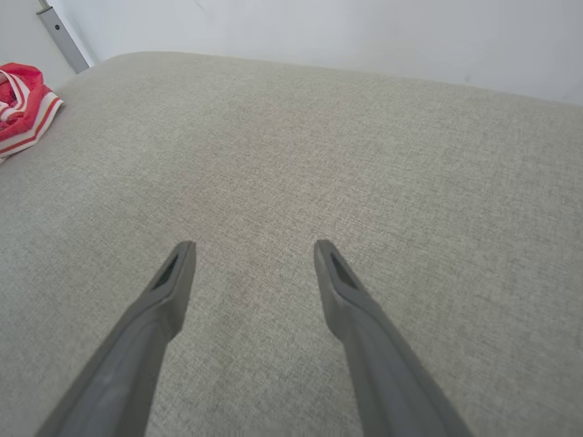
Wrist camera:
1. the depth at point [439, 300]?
Roughly 121 millimetres.
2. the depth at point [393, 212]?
Roughly 150 millimetres.
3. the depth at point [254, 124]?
Roughly 216 millimetres.
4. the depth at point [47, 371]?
Roughly 125 millimetres.
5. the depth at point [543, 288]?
Roughly 120 millimetres.
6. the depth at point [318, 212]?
Roughly 156 millimetres.
